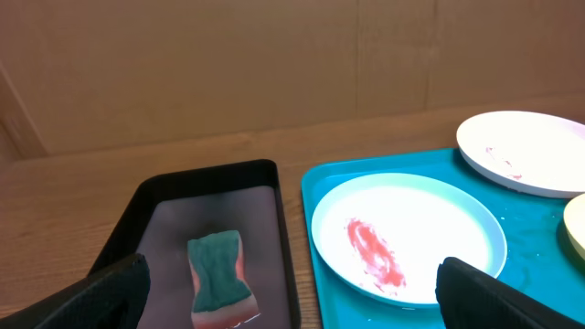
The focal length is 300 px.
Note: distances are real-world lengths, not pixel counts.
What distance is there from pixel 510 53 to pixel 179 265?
675mm

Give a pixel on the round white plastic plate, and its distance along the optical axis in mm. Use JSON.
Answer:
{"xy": [526, 151], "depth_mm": 412}

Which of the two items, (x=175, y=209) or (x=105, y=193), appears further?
(x=105, y=193)

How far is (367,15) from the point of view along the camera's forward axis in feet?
1.700

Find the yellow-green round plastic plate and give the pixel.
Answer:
(576, 229)

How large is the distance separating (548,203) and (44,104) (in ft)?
2.652

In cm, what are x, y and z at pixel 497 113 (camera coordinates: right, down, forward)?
(31.7, -8.0, 45.7)

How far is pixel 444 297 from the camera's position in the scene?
0.092 metres

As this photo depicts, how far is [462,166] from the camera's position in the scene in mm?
413

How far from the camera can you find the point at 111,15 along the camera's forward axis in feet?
1.606

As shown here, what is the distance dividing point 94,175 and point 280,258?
0.403 metres

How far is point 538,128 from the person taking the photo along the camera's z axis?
0.436 metres

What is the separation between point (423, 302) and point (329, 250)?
0.098 m

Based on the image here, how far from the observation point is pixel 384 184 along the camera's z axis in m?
0.378

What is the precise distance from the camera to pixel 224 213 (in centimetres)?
38.6

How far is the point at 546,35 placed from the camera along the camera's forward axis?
0.549 metres

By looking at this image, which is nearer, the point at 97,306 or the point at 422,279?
the point at 97,306

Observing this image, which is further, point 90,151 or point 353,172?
point 90,151

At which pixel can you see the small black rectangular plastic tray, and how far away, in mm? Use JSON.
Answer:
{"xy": [206, 174], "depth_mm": 410}

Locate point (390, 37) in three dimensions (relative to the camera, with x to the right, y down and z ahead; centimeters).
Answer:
(17.7, -23.4, 53.8)
